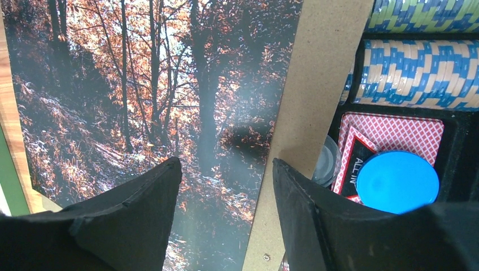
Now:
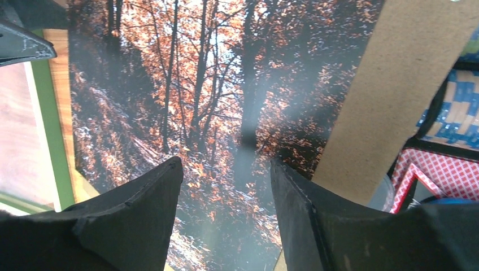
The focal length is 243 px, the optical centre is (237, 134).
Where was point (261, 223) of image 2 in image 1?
[230, 203]
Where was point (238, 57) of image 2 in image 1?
[189, 47]
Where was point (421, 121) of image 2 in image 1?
[348, 85]
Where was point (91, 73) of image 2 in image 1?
[40, 82]
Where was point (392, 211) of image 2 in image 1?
[343, 172]
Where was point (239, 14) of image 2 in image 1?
[184, 7]
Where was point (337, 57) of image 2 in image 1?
[275, 36]
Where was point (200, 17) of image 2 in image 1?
[148, 13]
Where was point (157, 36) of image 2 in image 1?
[107, 37]
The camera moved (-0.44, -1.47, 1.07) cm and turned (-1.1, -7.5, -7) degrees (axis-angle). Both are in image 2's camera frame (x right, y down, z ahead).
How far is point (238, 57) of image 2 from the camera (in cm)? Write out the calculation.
Match in image 1: (189, 47)
Lens distortion: small
Without the rotation = (189, 47) rotated by (1.1, 7.5, 7) degrees = (232, 40)
Shift in y = 40 - 57 = -17 px
Pixels from centre = 40 - 134 = -94 px
Depth = (focal length * move down - pixels from centre * move ahead) / shift = (243 * (-1.47) - (-94) * 1.07) / (-17) = (-357.21 - (-100.58)) / (-17) = -256.63 / (-17) = 15.1 cm
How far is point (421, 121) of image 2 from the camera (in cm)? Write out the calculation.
Match in image 1: (348, 85)
Lens distortion: small
Without the rotation = (348, 85) rotated by (1.1, 7.5, 7) degrees = (396, 93)
Shift in y = 93 - 121 = -28 px
Pixels from centre = 93 - 134 = -41 px
Depth = (focal length * move down - pixels from centre * move ahead) / shift = (243 * (-1.47) - (-41) * 1.07) / (-28) = (-357.21 - (-43.87)) / (-28) = -313.34 / (-28) = 11.2 cm
